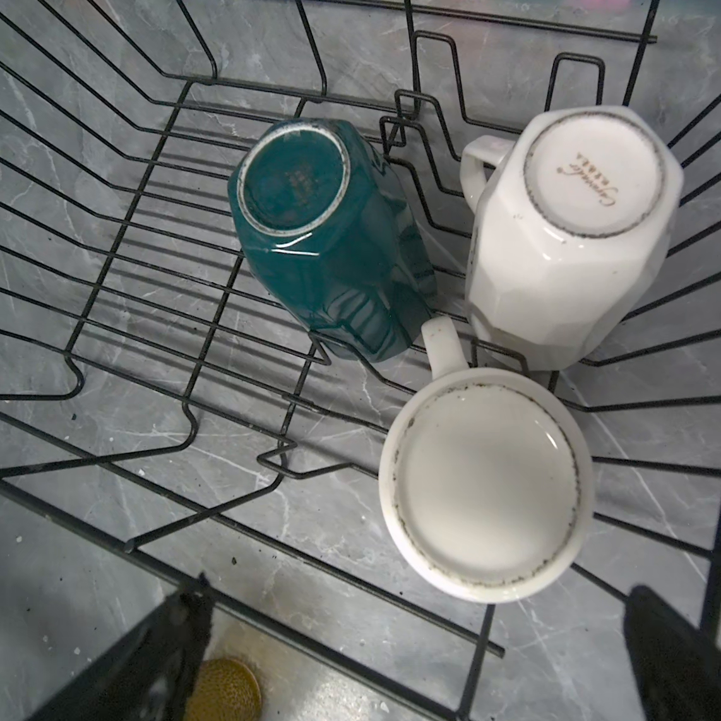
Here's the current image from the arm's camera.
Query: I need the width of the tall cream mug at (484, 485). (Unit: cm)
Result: The tall cream mug at (484, 485): about 7.9 centimeters.
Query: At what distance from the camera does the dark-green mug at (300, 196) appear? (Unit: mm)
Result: 161 millimeters.
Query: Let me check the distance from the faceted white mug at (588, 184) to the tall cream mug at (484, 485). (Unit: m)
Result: Close to 0.106 meters.
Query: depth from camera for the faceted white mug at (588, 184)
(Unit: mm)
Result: Its depth is about 145 millimeters.
